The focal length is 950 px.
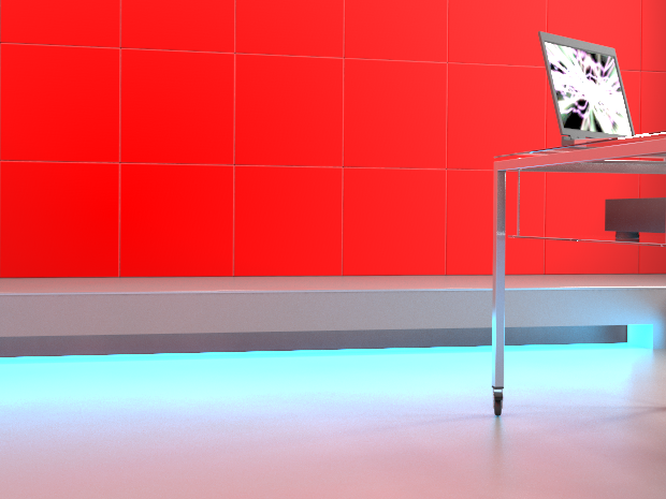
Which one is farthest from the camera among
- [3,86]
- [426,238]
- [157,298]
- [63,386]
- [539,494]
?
[426,238]

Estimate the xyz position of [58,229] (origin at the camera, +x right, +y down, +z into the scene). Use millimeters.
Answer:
(-1181, -88, 4086)

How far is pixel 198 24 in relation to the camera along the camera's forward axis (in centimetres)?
419

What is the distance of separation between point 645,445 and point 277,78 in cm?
258

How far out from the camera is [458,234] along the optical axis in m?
4.49

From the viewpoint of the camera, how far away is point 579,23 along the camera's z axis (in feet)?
15.1

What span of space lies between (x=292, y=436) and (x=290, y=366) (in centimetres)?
105

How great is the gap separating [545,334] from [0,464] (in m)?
2.51

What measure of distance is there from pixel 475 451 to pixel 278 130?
241 centimetres

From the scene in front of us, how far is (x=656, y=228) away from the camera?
2.06 metres

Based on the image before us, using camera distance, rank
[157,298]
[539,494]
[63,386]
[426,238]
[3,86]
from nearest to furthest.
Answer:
1. [539,494]
2. [63,386]
3. [157,298]
4. [3,86]
5. [426,238]

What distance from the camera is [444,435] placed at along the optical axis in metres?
2.31

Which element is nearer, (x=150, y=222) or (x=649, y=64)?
(x=150, y=222)

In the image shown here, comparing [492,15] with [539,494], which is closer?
[539,494]

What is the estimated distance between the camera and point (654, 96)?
4698 mm

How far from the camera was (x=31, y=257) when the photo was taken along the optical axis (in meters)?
4.07

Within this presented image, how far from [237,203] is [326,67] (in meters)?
0.74

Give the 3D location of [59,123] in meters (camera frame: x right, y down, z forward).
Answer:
(-1.17, -0.54, 4.07)

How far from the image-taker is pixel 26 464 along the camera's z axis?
2.01 meters

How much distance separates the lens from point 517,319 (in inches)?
146

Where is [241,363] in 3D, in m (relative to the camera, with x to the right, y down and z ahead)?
(-0.33, 0.40, 3.39)

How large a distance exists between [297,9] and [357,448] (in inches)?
103

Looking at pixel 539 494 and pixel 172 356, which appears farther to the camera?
pixel 172 356
